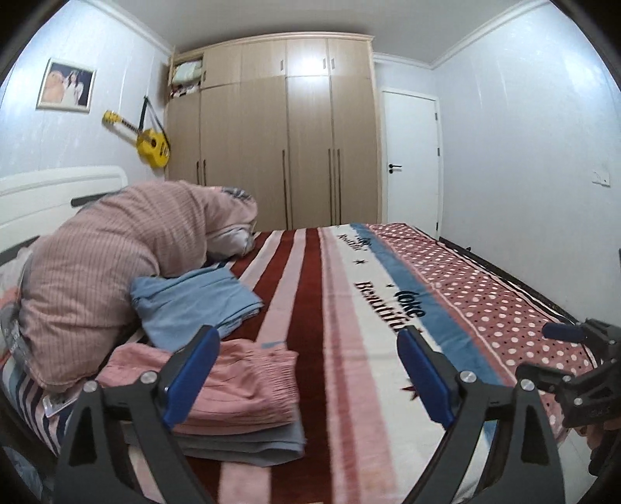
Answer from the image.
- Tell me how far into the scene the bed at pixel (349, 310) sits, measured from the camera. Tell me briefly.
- Somewhere near 55.3 centimetres.
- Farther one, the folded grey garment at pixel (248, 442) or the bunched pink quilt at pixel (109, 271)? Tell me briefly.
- That would be the bunched pink quilt.
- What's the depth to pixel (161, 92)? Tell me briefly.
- The camera is 163.4 centimetres from pixel (161, 92).
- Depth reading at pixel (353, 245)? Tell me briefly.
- I'd say 108.2 centimetres.
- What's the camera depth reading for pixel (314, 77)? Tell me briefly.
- Somewhere near 176.2 centimetres.
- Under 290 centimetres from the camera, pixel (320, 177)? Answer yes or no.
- Yes.
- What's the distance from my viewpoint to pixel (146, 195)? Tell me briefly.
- The depth is 56.7 centimetres.
